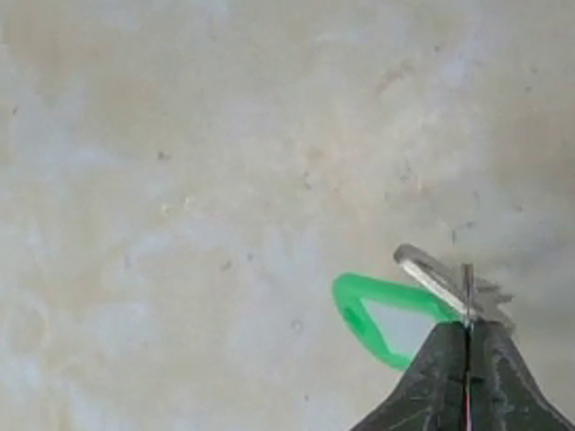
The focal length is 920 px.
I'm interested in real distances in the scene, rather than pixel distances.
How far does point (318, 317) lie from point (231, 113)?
0.053m

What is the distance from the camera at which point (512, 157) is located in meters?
0.205

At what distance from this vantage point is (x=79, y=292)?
246mm

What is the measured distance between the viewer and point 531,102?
7.95 inches

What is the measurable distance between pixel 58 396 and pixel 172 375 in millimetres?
32

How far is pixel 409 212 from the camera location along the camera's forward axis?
21.4cm

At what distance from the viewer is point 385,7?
212 millimetres

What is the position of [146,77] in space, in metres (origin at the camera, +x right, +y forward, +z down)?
(-0.032, 0.235, -0.034)

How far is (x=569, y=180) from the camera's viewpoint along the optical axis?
200 mm

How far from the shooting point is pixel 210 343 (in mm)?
235

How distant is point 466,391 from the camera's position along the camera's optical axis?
0.111 m

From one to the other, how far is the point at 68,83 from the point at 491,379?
0.161 m

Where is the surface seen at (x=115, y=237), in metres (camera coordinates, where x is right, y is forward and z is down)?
(-0.041, 0.241, 0.006)

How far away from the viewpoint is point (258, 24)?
22.4cm

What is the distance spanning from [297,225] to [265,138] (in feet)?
0.072

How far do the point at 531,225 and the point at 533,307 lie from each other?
0.063 ft

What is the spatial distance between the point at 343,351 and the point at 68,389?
0.241 ft

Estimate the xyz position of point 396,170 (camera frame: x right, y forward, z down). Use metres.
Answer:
(0.026, 0.214, -0.011)
